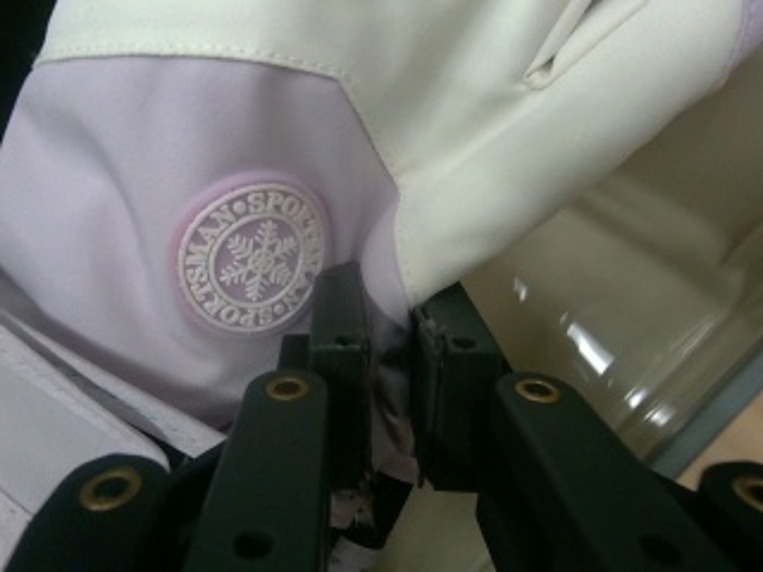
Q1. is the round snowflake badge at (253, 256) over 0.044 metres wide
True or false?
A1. False

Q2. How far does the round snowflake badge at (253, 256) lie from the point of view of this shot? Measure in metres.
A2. Approximately 0.087 metres

